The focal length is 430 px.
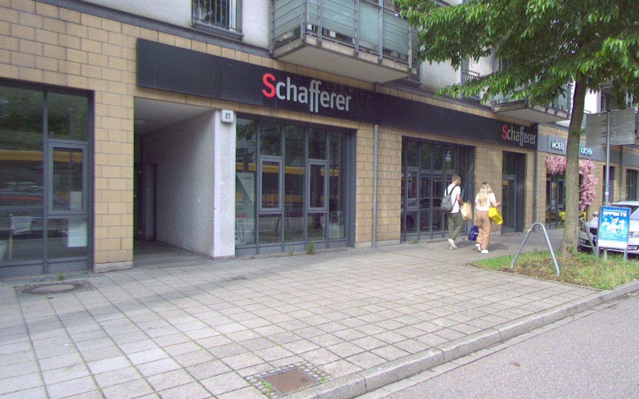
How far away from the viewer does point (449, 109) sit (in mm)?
12883

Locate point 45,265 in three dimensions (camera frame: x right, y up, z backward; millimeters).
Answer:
(-4515, -1054, -7542)

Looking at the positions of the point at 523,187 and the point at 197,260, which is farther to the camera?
the point at 523,187

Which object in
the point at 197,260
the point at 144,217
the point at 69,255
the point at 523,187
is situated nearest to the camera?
the point at 69,255

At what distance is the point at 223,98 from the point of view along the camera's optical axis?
877 cm

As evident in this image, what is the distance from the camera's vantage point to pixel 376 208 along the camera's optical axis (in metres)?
11.3

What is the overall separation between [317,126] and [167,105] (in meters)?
3.49

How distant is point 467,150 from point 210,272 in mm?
10083

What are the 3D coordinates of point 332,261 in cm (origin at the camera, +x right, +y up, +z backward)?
(29, -123, -893)

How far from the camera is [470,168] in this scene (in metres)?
14.4

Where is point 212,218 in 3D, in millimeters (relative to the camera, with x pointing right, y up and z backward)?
(-2161, -373, -9033)

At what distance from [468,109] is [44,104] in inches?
450

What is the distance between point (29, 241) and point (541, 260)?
1045 centimetres

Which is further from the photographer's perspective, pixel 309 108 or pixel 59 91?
pixel 309 108

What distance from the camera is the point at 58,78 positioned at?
7246 mm

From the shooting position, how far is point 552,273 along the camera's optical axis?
771 cm

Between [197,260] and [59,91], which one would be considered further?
[197,260]

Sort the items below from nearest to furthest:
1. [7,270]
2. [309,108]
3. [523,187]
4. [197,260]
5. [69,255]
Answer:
[7,270] → [69,255] → [197,260] → [309,108] → [523,187]

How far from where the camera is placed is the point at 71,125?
10142mm

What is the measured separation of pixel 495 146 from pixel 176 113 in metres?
10.5

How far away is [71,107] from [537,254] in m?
10.4

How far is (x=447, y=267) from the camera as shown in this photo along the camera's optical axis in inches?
328

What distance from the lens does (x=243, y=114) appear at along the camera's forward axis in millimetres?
9535
